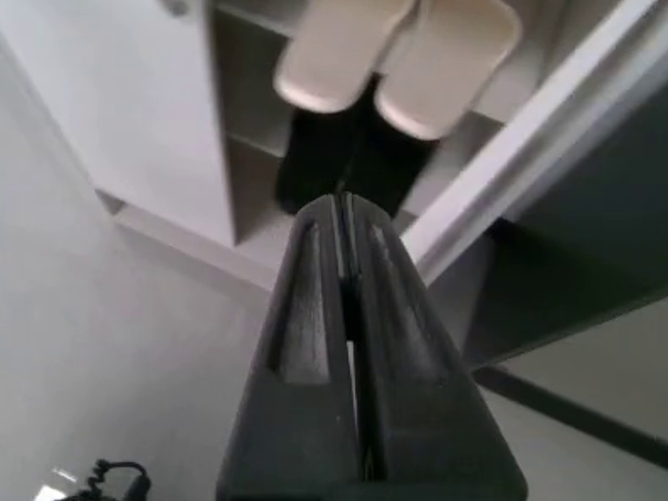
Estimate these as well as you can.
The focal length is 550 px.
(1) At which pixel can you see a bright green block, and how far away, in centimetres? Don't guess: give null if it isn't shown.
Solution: null
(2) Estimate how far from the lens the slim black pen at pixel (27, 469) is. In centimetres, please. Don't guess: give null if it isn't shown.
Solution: null
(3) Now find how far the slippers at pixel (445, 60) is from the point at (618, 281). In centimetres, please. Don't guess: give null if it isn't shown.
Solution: approx. 33.1 cm
